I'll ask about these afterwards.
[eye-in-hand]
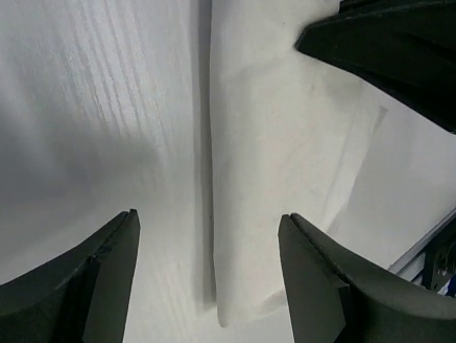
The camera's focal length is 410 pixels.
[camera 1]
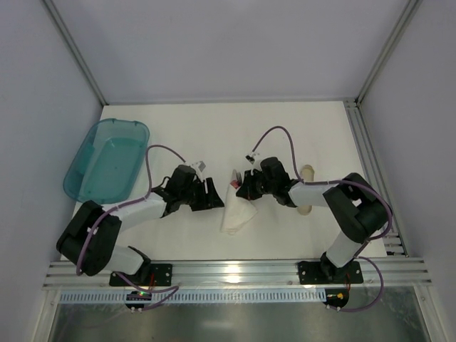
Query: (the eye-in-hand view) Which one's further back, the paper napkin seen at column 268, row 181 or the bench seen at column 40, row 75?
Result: The paper napkin.
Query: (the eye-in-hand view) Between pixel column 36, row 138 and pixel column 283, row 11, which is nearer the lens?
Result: Pixel column 36, row 138.
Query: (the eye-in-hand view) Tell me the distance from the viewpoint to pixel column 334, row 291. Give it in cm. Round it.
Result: Around 8cm.
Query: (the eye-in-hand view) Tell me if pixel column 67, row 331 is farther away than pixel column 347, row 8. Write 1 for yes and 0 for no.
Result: 0
